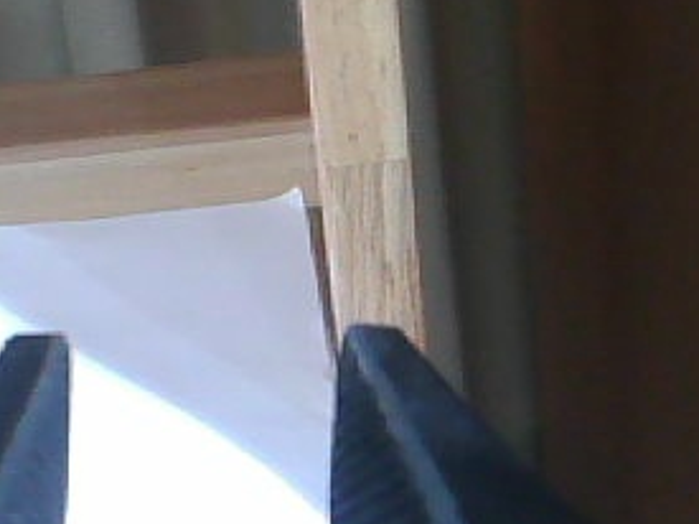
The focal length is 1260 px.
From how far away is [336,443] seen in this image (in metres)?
0.118

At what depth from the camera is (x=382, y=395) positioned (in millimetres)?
104

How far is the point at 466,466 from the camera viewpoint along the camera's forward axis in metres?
0.094

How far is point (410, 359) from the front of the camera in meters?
0.112

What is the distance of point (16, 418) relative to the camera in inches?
3.79

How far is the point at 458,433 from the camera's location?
9.9 cm

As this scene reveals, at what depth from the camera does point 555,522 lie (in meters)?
0.088
